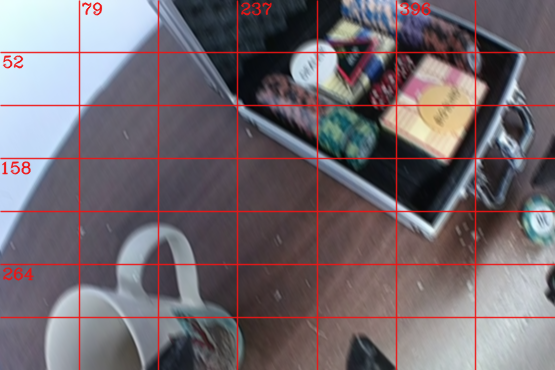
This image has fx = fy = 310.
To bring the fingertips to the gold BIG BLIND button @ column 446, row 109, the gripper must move 144 mm right, 57 mm up and 167 mm forward.
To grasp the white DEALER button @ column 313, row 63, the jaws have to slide right.
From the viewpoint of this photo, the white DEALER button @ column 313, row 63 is 268 mm away.
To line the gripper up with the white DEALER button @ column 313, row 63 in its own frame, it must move 83 mm up.
